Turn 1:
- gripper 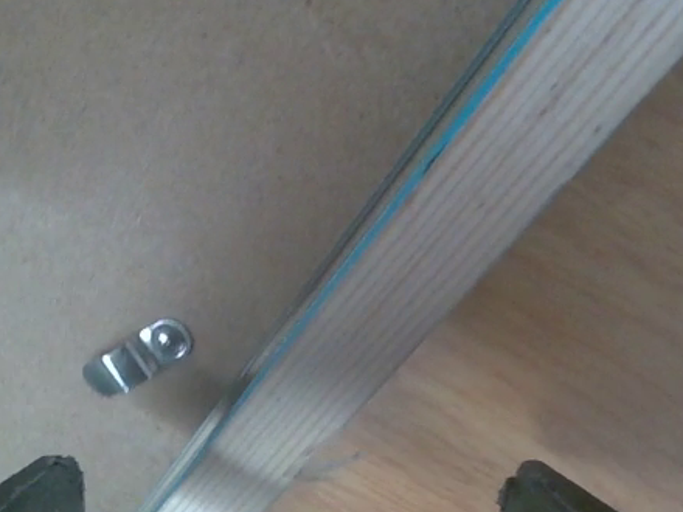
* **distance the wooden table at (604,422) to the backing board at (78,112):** 10.3 centimetres
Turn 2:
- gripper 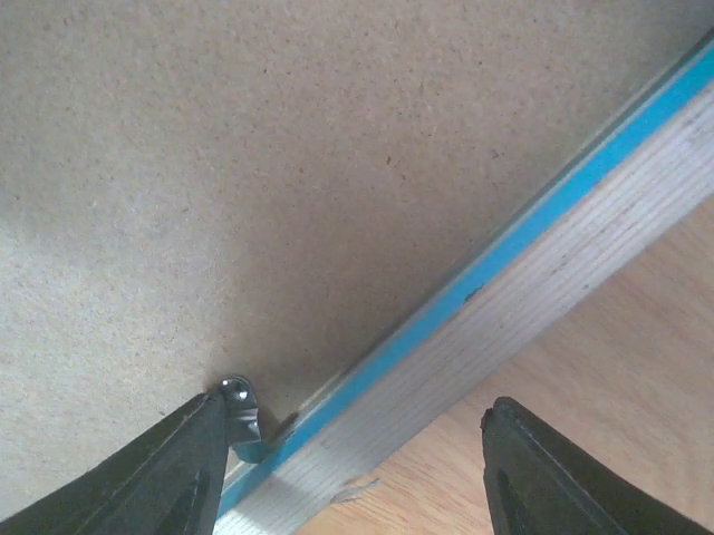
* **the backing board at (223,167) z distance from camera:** 8.6 centimetres
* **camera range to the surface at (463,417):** 10.6 centimetres
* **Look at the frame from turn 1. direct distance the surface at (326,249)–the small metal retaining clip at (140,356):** 4.3 centimetres
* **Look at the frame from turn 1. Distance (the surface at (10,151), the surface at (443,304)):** 8.0 centimetres
